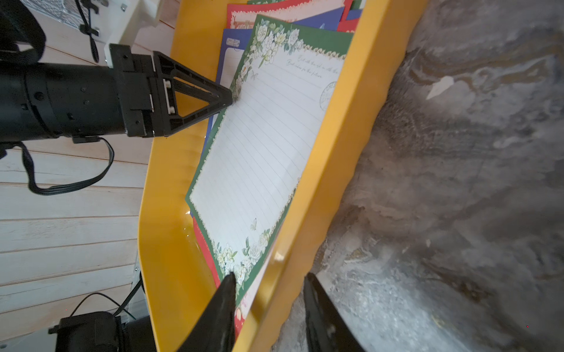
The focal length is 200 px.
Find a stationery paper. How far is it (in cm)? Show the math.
Pixel: (251, 166)
Endpoints: (213, 264), (305, 27)
Apparent size = sqrt((305 - 213)**2 + (264 - 27)**2) = 254 px
Physical size ~ 24.3 cm
Distance = focal length * physical size / apparent size = 200 * 24.3 / 254 = 19.1 cm
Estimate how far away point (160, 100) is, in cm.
16.9
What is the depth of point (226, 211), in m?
0.223
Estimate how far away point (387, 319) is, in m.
0.115
